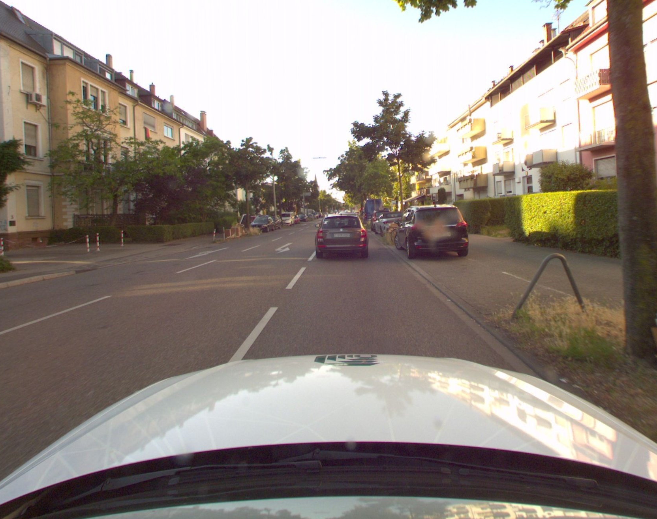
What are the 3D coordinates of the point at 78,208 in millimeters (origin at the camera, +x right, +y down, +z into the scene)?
(-16569, -3408, 25839)

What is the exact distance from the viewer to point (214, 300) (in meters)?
6.93

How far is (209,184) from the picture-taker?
25.7 m

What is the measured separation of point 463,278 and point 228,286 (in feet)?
16.1

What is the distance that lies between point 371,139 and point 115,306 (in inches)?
555

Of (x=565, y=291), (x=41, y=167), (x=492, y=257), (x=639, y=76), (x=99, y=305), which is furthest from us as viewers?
(x=41, y=167)

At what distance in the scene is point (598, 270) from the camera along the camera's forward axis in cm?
789

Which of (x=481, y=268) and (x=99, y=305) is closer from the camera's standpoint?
(x=99, y=305)

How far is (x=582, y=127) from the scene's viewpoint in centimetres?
2138

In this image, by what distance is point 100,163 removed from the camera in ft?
91.4

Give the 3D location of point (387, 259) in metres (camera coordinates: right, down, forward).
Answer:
(1.89, -0.05, 12.09)

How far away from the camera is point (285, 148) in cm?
4703

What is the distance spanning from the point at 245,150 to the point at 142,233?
11.0 m

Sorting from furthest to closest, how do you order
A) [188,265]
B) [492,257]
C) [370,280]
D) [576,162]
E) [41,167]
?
[41,167], [576,162], [188,265], [492,257], [370,280]

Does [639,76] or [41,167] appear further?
[41,167]

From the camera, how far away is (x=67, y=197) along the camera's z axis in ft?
81.7

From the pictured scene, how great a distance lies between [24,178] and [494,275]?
26444 millimetres

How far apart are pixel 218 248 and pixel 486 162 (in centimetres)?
2903

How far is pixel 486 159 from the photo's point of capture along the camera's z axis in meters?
36.7

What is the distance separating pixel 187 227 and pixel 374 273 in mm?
21281

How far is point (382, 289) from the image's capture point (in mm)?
7473

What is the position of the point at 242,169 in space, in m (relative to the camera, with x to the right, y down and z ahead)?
(-7.00, -7.39, 31.04)

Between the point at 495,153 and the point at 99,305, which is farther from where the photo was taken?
the point at 495,153
